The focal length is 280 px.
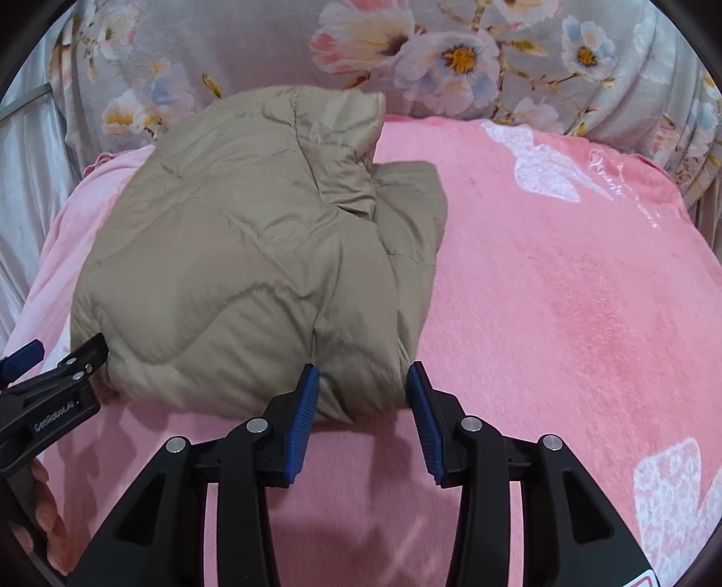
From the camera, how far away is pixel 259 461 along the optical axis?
64 millimetres

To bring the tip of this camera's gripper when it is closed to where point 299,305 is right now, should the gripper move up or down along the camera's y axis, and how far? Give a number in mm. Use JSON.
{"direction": "up", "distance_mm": 35}

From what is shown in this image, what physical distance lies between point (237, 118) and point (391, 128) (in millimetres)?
320

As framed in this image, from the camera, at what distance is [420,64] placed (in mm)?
351

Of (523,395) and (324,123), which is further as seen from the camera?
(324,123)

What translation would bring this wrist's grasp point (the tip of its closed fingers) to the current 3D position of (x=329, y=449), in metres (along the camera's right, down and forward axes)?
(-0.018, 0.040, 0.001)

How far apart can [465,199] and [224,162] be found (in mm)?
244

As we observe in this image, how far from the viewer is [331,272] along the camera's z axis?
0.408 feet

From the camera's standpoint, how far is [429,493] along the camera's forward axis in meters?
0.111

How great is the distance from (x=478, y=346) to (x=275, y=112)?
0.802 feet

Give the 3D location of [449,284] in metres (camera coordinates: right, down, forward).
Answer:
(0.065, -0.013, 0.202)

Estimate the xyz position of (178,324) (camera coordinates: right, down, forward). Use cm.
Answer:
(-7.7, 0.9, 9.9)

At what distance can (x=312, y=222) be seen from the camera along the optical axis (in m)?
0.137

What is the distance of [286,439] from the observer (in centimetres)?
7.2

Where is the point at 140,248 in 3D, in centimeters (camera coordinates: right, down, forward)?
(-11.6, -2.8, 11.0)

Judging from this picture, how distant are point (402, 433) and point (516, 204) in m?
0.276

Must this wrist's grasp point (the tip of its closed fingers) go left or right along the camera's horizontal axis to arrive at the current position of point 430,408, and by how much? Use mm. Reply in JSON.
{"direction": "right", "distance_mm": 21}

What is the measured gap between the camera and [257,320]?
0.110 meters

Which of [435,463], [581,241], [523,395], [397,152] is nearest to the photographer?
[435,463]

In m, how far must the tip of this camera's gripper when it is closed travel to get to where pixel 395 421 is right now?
0.033

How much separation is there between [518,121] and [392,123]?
0.293 meters

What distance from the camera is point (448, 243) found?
0.235m

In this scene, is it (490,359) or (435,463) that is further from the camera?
(490,359)

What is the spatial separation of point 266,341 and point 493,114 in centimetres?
63.2

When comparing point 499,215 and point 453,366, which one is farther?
point 499,215

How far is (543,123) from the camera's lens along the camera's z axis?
0.424 meters

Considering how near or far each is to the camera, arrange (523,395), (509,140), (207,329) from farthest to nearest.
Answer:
1. (509,140)
2. (523,395)
3. (207,329)
